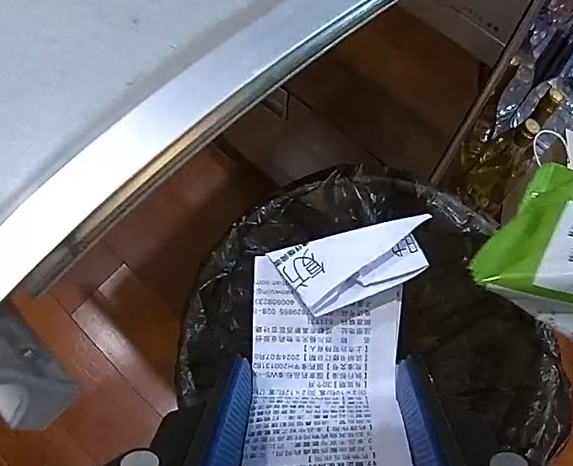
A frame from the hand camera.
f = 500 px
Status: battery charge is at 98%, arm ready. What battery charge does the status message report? The status message reports a battery charge of 98%.
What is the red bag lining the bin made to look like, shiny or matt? The bag lining the bin is black, not red, and it looks shiny.
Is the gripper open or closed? It looks partly open, with paper between the fingers.
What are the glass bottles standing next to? The glass bottles are next to the bin with the black liner.
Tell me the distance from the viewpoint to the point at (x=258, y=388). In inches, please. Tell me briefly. About 4.8 inches from the camera.
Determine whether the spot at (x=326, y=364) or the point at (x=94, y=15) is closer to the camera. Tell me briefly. The spot at (x=326, y=364) is closest.
